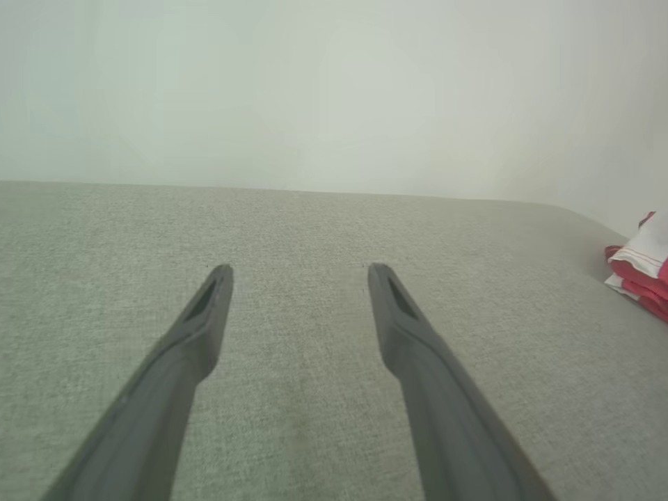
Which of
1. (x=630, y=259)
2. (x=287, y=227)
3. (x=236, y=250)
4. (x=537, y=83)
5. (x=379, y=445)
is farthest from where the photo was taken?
(x=537, y=83)

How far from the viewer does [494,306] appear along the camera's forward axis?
0.823 ft

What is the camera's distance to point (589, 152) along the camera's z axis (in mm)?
782

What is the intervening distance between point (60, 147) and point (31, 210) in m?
0.244

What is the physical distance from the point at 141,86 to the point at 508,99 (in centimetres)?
59.4

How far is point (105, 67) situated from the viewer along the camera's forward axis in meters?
0.383

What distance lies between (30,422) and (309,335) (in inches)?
4.98

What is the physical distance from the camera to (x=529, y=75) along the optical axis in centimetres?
62.2

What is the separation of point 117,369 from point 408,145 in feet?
1.861

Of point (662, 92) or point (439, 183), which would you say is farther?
point (662, 92)

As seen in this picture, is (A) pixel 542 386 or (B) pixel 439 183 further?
(B) pixel 439 183

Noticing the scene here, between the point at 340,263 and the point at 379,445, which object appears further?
the point at 340,263

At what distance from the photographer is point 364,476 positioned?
0.133 m

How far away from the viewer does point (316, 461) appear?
132mm

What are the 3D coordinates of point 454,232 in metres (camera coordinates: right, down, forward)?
(0.119, -0.017, 0.352)

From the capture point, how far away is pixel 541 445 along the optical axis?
16.8cm

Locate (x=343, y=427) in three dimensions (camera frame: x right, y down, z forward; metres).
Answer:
(0.004, 0.078, 0.146)

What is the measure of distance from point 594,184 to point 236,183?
0.833 meters

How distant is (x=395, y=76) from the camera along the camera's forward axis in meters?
0.532

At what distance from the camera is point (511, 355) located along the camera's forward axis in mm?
214

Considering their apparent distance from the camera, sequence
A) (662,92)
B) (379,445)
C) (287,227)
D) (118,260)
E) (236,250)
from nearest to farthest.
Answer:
1. (379,445)
2. (118,260)
3. (236,250)
4. (287,227)
5. (662,92)

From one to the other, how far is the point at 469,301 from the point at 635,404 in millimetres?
108

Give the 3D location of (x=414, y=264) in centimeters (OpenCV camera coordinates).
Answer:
(6.3, 1.1, 27.5)
